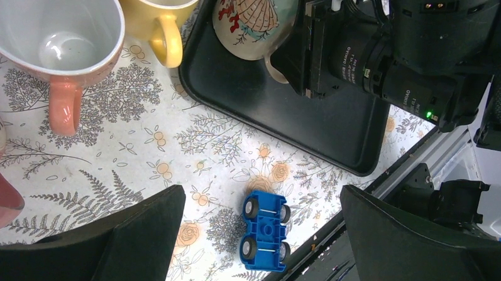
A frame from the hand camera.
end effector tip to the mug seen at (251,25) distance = 205 millimetres
